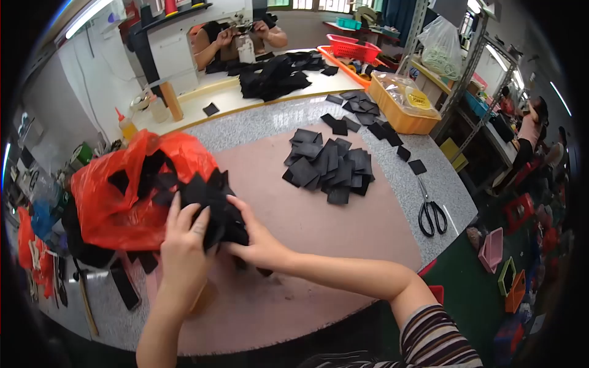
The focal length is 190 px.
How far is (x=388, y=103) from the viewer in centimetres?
57.8

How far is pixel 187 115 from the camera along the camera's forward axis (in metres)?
0.596

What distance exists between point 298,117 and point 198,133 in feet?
1.130

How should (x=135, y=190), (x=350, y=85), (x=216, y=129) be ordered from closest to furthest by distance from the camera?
(x=135, y=190) < (x=216, y=129) < (x=350, y=85)

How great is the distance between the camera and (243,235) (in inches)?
11.18

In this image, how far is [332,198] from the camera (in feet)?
1.457

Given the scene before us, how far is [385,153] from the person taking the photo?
21.44 inches

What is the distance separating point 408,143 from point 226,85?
73.9 centimetres

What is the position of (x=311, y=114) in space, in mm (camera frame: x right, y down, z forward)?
(66, -252, 617)

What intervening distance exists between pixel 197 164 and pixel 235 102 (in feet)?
1.148

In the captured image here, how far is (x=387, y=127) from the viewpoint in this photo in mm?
597

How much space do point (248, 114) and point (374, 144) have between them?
439 mm

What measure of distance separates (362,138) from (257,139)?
33.2 cm

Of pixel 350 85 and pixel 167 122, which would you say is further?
pixel 350 85

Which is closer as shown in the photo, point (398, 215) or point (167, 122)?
point (398, 215)

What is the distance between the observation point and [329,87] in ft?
2.288

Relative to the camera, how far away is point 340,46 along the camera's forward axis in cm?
79.5

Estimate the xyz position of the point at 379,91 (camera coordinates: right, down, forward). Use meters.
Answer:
(0.340, -0.375, 0.616)

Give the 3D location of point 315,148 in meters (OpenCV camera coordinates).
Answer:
(0.058, -0.100, 0.484)

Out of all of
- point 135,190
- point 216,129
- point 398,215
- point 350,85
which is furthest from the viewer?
point 350,85

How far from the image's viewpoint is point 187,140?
42.4 centimetres

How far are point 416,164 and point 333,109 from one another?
0.352 m
